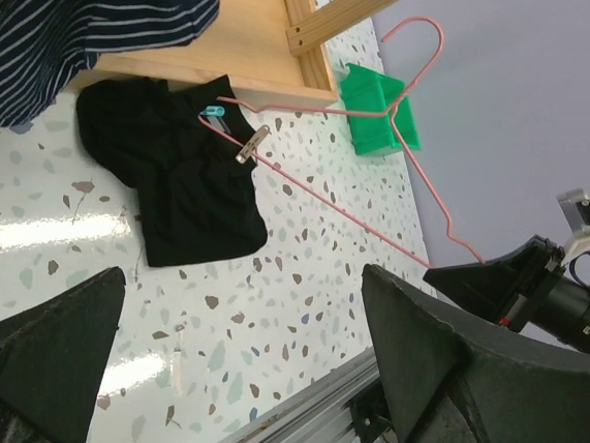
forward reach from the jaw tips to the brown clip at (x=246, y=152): 290 millimetres
